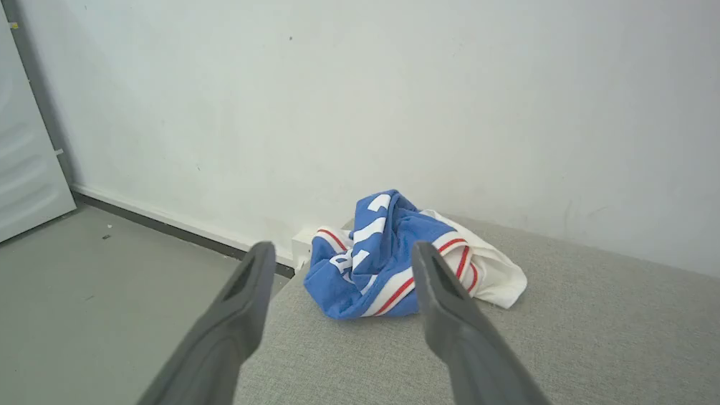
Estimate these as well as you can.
### Tell me the distance between the camera and the surface at x=82, y=206. (Unit: cm)
About 132.6 centimeters from the camera.

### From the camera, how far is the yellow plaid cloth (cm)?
I can't answer that: there isn't a yellow plaid cloth in the photo.

### which is deeper the surface at x=42, y=214 or the surface at x=594, y=155
That would be the surface at x=42, y=214.

